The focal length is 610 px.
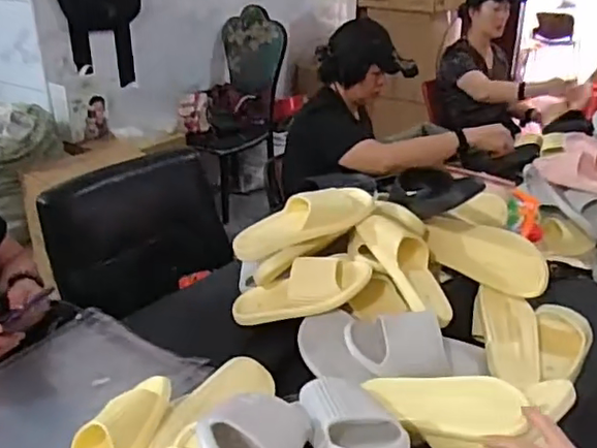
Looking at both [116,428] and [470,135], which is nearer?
[116,428]

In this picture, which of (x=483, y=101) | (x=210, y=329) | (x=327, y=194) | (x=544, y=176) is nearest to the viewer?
(x=327, y=194)

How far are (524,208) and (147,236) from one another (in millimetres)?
922

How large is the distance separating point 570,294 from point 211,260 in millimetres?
884

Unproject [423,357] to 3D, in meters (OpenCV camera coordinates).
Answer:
(0.185, 0.197, 0.902)

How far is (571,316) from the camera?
1.085 metres

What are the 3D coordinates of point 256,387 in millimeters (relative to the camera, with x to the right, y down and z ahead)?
(-60, 236, 881)

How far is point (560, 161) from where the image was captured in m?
1.690

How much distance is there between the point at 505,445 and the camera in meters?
0.721

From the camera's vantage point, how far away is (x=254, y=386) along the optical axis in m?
0.877

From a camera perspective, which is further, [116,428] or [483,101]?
[483,101]

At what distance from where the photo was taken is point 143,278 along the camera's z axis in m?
1.542

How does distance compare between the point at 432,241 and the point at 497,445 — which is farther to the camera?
the point at 432,241

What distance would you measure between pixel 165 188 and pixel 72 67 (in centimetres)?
133.7

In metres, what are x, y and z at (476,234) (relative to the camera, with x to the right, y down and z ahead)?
(0.316, 0.019, 1.086)

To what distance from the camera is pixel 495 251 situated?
107.1cm

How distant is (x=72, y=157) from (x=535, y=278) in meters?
1.891

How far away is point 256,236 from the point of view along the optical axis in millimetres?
1089

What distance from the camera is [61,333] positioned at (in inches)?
41.21

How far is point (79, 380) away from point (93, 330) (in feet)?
0.403

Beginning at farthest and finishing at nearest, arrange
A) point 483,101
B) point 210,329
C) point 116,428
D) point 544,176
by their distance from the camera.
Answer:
1. point 483,101
2. point 544,176
3. point 210,329
4. point 116,428

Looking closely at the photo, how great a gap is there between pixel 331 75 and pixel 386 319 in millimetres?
1098

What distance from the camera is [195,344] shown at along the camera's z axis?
3.782ft
